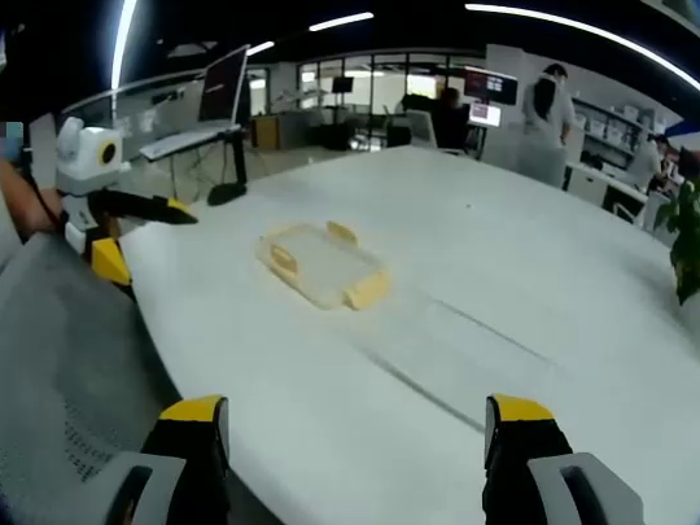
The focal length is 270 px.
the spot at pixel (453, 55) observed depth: 4009mm
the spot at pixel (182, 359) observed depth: 219mm
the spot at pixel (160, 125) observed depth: 3830mm
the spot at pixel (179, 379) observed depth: 200mm
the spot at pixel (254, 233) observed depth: 430mm
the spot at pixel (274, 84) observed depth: 4802mm
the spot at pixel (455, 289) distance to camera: 317mm
